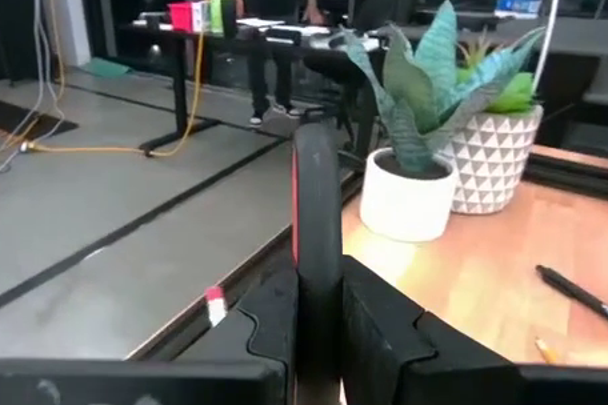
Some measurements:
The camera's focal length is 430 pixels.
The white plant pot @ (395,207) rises 2.6 in from the tabletop.
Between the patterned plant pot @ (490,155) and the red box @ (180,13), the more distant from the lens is the red box.
